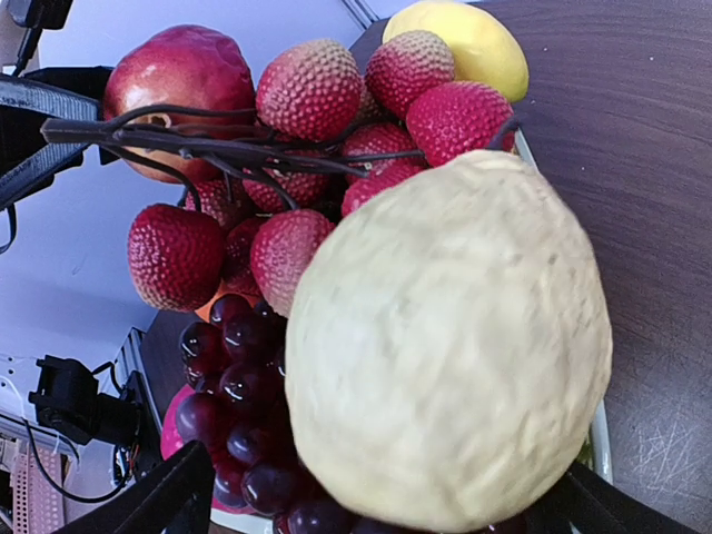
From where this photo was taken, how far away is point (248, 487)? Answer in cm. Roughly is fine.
10

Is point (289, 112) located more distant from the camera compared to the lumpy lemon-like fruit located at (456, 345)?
Yes

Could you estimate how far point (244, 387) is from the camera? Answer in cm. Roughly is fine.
12

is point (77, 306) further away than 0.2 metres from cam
Yes

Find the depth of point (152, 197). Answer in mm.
520

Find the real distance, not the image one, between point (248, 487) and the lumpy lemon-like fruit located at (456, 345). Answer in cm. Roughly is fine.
9

